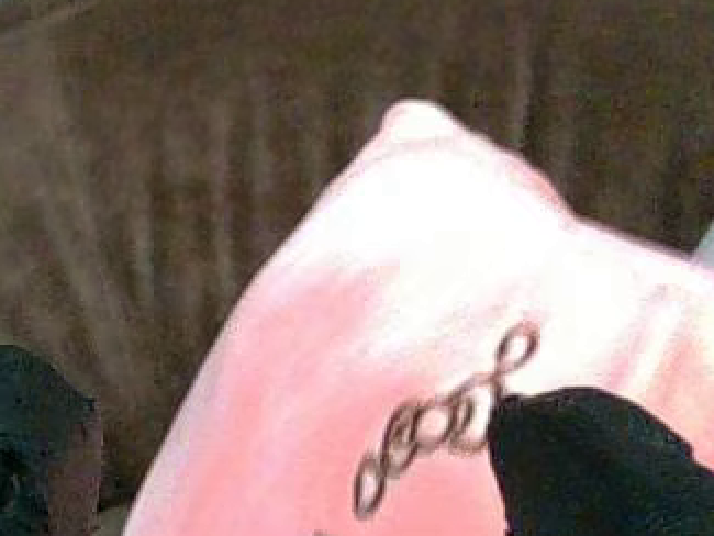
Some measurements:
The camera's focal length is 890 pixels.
The z-distance from the camera to the surface at (313, 198) is 50.9 cm.
The z-distance from the camera to the surface at (152, 203) is 53.0 cm.
The z-distance from the camera to the surface at (23, 317) is 54.2 cm.
The z-distance from the camera to the surface at (5, 460) is 6.9 cm.
The z-distance from the camera to the surface at (600, 469) is 8.2 cm.
The z-distance from the camera to the surface at (510, 451) is 10.2 cm.
The segment joining the surface at (600, 469) and the surface at (5, 460) has a length of 5.2 cm.
The surface at (53, 110) appears at a camera distance of 52.9 cm.
